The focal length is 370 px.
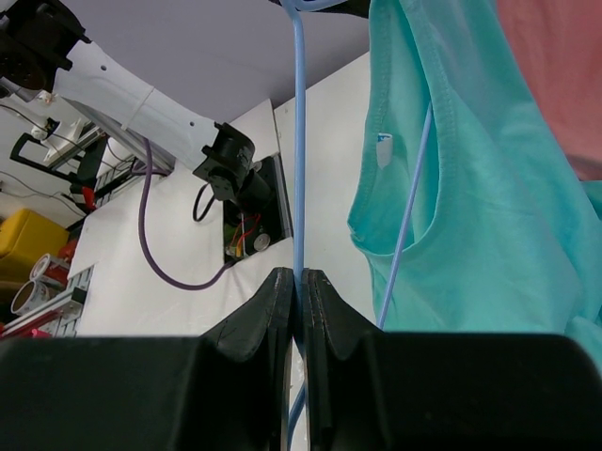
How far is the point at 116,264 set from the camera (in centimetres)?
78.1

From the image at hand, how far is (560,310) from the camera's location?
0.256 m

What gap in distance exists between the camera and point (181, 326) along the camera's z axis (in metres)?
0.577

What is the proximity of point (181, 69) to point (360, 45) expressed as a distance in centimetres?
36.3

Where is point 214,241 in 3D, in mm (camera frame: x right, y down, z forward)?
(-144, 31, 645)

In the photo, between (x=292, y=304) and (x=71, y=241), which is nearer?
(x=292, y=304)

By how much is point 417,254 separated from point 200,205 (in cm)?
53.1

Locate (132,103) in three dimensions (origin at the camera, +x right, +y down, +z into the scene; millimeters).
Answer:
(-204, -148, 454)

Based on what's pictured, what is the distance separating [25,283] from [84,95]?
2.703 m

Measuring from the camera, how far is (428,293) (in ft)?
1.013

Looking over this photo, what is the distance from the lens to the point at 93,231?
93.0cm

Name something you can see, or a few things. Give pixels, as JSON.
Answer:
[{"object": "thin light-blue wire hanger", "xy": [299, 142]}]

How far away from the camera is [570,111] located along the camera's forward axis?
403mm

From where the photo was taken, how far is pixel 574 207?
310mm

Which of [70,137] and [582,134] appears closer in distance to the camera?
[582,134]

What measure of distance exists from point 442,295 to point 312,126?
451 millimetres

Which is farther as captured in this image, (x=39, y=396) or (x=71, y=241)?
(x=71, y=241)

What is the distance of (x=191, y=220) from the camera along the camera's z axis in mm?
720
